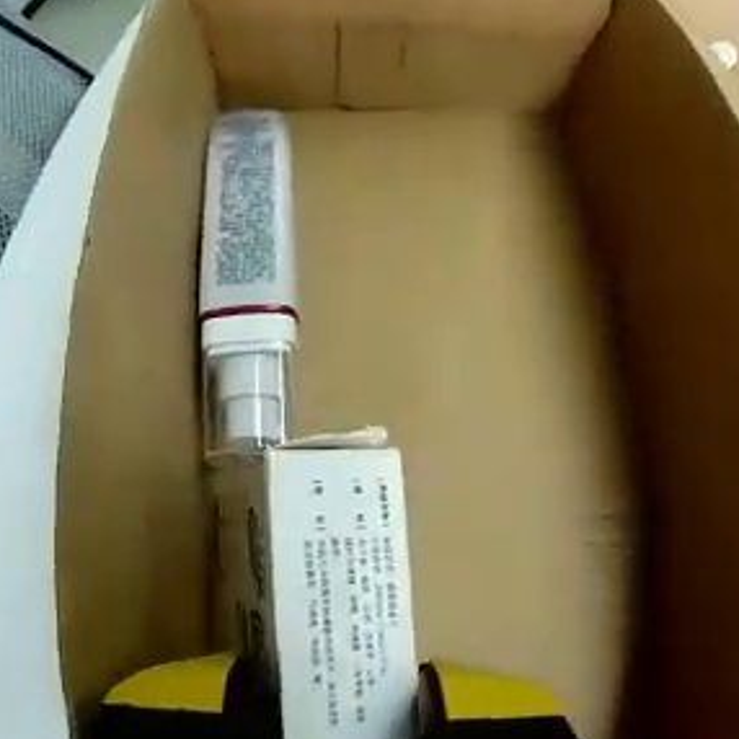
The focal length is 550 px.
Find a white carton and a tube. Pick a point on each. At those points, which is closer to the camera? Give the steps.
White carton: pixel (313, 518), depth ≈ 8.7 cm
Tube: pixel (249, 321), depth ≈ 14.8 cm
Compare the depths: 8.7 < 14.8
Answer: white carton
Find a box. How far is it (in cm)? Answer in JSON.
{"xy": [572, 270], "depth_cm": 17.9}
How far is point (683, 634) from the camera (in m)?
0.13
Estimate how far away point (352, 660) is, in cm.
8.2
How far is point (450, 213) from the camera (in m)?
0.18
